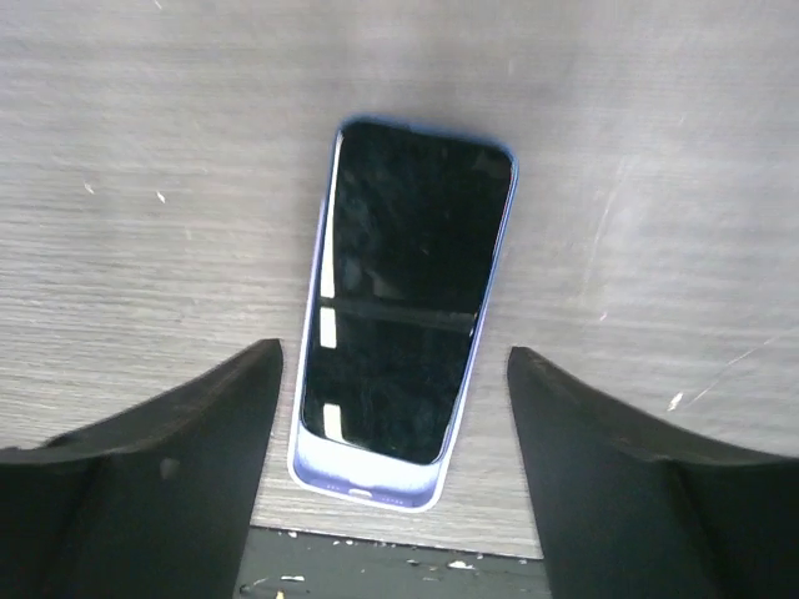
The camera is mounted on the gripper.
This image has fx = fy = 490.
Guess how far the phone at pixel [420, 196] is from the lens.
Answer:
19.2 centimetres
Wider than 10 centimetres? I mean the phone at pixel [420, 196].
Answer:
no
